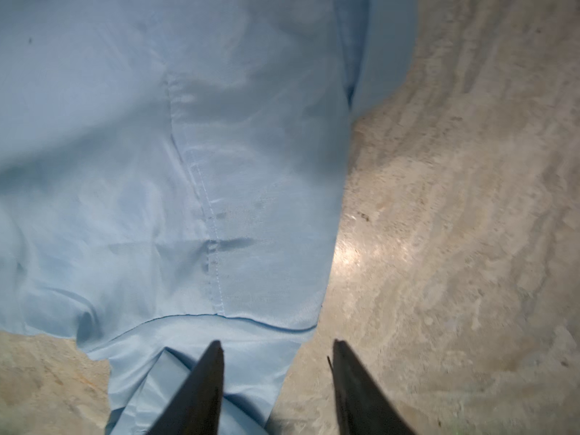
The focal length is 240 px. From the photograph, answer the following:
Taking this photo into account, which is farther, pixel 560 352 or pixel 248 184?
pixel 560 352

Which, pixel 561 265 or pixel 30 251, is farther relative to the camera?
pixel 30 251

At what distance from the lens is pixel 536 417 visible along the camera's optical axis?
201 millimetres

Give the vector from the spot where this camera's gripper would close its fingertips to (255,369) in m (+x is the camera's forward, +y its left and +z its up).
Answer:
(0.123, 0.025, -0.078)

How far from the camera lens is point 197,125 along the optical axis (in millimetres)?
141

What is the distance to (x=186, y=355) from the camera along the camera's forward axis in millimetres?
221

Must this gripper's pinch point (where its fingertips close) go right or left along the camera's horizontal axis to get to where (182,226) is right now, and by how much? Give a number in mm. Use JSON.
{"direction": "left", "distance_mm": 69}

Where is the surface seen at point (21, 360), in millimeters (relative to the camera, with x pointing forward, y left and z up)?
(275, 322, -160)

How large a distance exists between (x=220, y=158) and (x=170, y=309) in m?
0.126

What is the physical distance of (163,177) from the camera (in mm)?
155

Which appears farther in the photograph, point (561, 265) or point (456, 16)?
point (561, 265)

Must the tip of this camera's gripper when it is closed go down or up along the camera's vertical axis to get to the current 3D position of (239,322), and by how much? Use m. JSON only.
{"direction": "down", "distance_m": 0.029}

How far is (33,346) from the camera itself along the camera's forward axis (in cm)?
26.2

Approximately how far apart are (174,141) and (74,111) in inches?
2.55

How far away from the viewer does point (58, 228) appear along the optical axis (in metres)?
0.170

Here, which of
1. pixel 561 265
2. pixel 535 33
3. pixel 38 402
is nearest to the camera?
pixel 535 33

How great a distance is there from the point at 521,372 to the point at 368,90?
8.57 inches

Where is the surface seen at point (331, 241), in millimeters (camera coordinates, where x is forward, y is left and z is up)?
(167, -28, -15)

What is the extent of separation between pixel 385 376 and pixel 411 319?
58 millimetres

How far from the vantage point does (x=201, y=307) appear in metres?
0.189

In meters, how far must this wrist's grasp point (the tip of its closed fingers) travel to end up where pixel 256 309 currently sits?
0.094

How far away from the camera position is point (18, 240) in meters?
0.177

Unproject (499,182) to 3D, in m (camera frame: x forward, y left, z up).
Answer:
(0.146, -0.119, 0.019)

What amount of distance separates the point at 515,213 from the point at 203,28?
20.1 centimetres

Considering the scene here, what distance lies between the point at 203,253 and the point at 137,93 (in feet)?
0.338

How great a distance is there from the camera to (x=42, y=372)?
0.277 meters

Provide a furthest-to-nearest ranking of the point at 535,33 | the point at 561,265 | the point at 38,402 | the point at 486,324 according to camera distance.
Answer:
the point at 38,402, the point at 486,324, the point at 561,265, the point at 535,33
